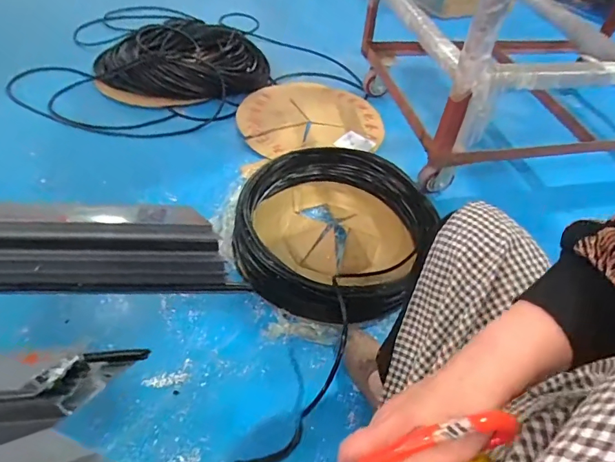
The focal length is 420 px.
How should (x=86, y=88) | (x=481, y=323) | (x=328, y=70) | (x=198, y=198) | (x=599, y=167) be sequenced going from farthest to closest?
(x=328, y=70) > (x=86, y=88) > (x=599, y=167) > (x=198, y=198) > (x=481, y=323)

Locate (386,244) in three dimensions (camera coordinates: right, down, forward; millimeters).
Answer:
(196, 34, 1021)

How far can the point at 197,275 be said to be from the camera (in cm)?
40.5

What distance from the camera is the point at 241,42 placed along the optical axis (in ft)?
5.02

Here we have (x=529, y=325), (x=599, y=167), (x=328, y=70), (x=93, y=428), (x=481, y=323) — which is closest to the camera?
(x=529, y=325)

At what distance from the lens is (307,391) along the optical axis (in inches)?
31.22

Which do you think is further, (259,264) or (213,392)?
(259,264)

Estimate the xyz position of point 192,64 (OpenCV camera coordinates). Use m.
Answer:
(-0.359, -0.522, 1.341)

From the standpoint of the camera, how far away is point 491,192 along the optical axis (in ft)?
3.93

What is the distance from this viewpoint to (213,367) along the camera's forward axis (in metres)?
0.81

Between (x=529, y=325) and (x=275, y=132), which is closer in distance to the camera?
(x=529, y=325)

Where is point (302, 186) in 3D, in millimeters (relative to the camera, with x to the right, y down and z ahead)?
(-13, -122, 1146)

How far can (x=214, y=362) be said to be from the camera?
2.677ft

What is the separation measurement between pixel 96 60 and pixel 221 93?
18.83 inches

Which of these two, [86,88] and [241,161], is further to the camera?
[86,88]

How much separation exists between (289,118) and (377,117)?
0.30 metres

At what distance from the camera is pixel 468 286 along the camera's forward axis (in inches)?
18.67

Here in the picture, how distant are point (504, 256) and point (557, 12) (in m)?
1.54

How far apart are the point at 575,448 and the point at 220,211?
967mm

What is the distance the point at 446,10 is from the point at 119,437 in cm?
211.7

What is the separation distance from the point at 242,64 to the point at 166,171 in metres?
0.51

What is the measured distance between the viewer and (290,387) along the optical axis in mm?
794

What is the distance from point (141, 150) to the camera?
1285 millimetres
